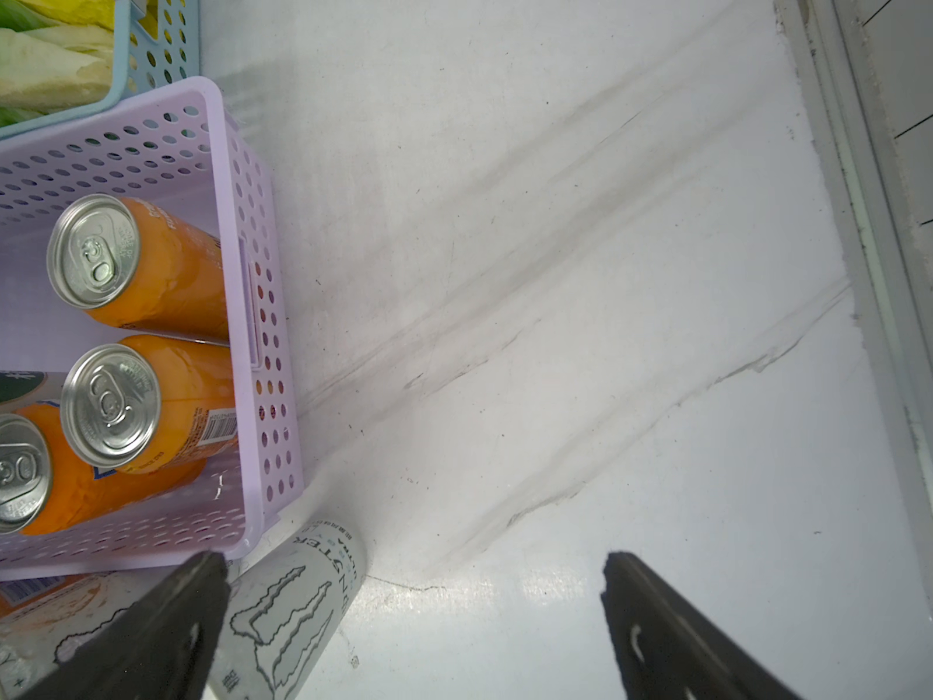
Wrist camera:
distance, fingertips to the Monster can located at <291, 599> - 12.4 centimeters
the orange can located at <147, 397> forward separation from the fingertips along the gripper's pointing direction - 9.1 centimeters
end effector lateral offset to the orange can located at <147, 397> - 12.7 centimeters left
